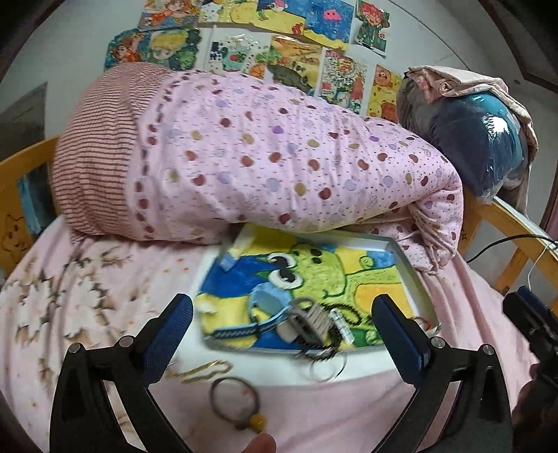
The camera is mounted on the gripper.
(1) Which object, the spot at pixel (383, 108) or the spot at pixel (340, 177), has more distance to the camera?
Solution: The spot at pixel (383, 108).
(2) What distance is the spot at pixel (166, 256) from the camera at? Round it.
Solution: 34 cm.
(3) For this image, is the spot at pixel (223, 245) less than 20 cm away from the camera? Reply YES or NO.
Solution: NO.
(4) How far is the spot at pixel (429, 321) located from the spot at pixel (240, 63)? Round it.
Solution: 109 cm.
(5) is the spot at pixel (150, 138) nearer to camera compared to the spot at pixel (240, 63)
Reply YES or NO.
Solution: YES.
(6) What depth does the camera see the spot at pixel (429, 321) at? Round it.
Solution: 27 cm.
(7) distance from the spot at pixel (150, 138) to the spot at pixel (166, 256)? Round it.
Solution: 20 cm.
